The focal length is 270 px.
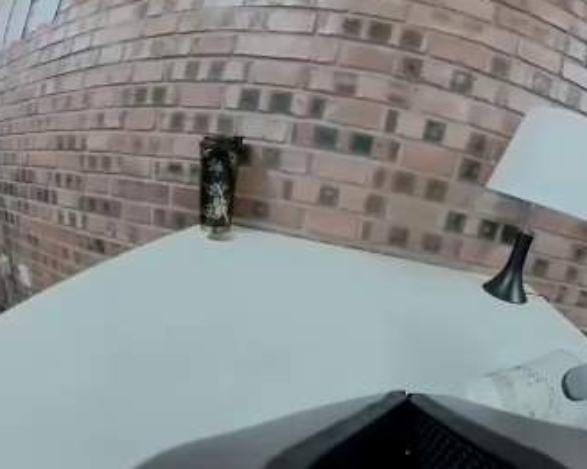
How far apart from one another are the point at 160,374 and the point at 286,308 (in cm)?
17.2

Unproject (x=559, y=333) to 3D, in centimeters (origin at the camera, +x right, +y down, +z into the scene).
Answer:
(43.1, 16.6, 28.5)

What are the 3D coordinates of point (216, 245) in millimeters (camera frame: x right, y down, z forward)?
(-151, 20, 562)

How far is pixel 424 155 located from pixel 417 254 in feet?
0.739

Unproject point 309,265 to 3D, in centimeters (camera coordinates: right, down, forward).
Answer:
(2.8, 5.6, 50.6)

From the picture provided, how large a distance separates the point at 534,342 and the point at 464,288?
7.37 inches

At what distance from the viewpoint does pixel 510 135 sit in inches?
17.60

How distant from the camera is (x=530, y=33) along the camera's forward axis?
1.252 feet

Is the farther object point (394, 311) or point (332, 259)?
point (332, 259)

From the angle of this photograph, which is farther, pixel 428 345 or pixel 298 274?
pixel 298 274

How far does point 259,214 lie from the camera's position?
2.212 ft

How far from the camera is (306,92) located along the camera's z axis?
58.2 cm

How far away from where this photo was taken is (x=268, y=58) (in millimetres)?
594

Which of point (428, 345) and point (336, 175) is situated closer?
point (428, 345)

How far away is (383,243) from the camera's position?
0.593 m

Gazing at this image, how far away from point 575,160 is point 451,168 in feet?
0.853

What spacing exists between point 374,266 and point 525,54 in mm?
593

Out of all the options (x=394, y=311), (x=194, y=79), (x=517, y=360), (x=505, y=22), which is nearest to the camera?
(x=517, y=360)

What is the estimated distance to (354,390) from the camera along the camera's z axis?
0.740 feet

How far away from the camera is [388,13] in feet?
1.604

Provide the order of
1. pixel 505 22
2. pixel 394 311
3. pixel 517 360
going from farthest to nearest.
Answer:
pixel 505 22 > pixel 394 311 > pixel 517 360

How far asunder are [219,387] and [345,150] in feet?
1.642

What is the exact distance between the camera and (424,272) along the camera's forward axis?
0.515 m
